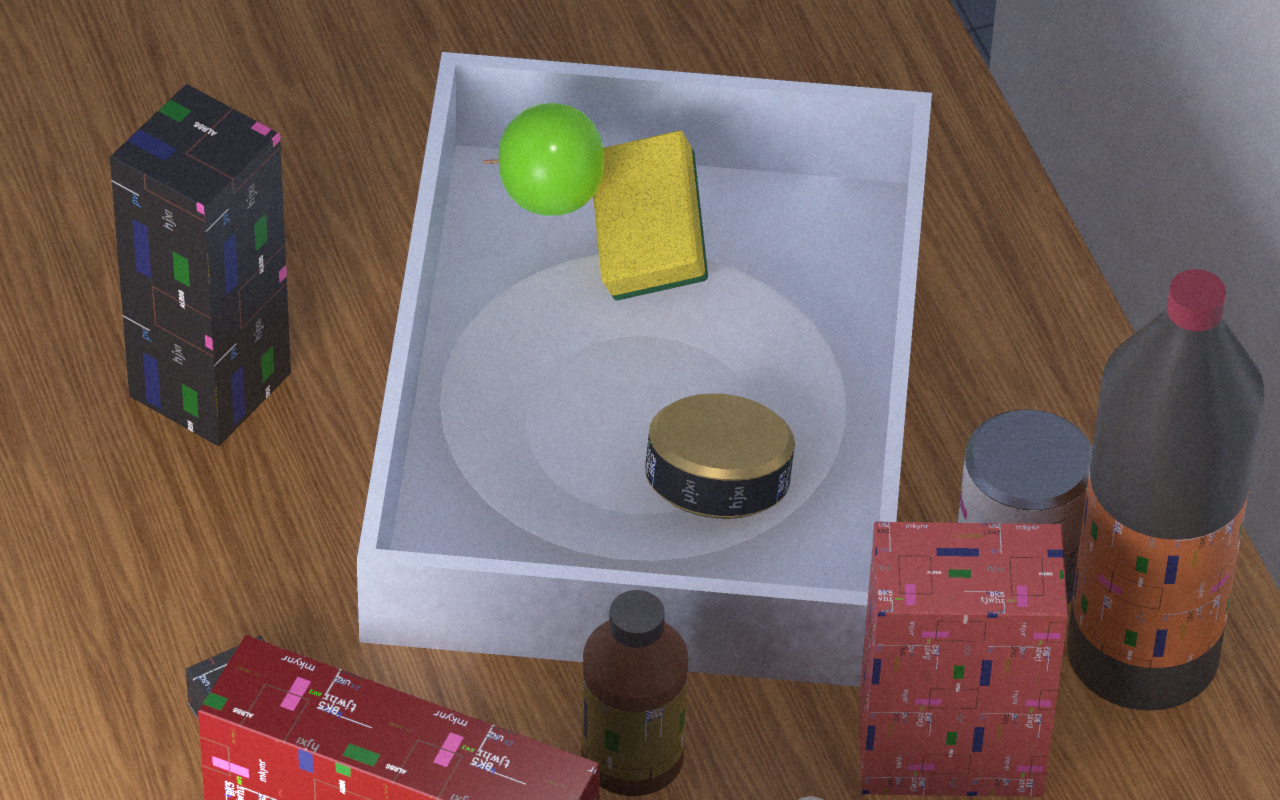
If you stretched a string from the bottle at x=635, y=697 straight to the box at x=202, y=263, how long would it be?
That's roughly 36 centimetres.
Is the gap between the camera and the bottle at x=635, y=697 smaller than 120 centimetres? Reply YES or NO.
NO
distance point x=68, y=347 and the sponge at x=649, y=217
Around 36 centimetres.
